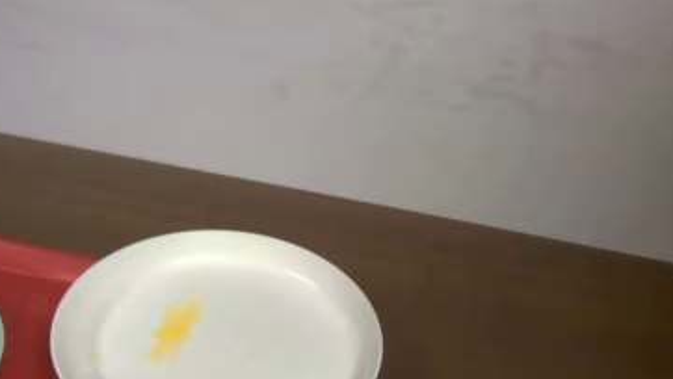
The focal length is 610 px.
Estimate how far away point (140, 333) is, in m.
0.36
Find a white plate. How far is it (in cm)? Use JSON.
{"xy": [220, 335], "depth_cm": 37.1}
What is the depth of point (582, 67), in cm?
54.5
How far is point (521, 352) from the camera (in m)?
0.44
